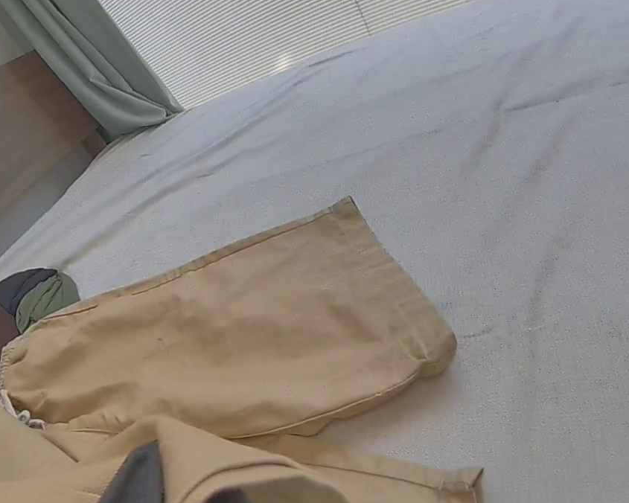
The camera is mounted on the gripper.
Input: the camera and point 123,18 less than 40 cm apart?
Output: no
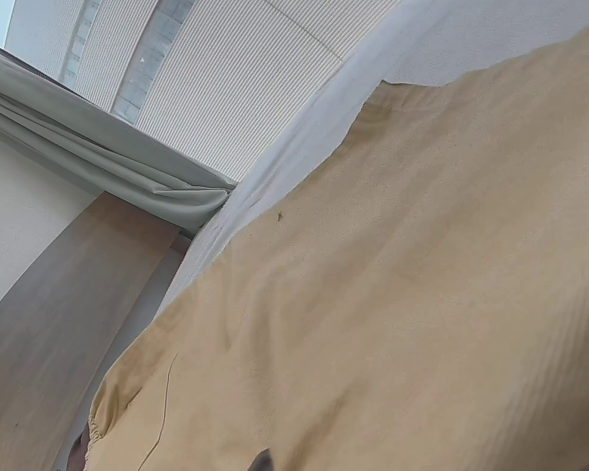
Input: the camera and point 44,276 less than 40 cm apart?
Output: no
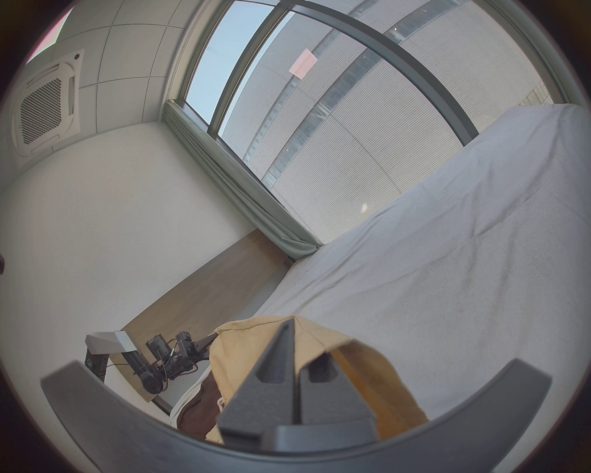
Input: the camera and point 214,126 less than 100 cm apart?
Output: no
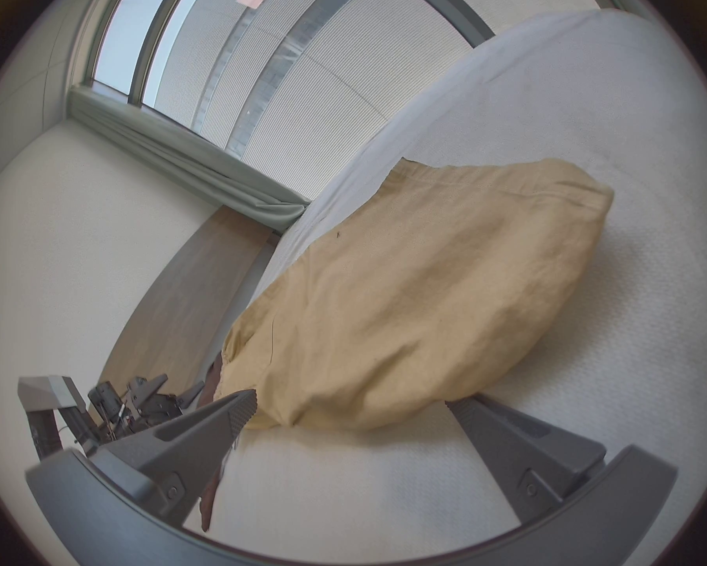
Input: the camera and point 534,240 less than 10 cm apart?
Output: yes
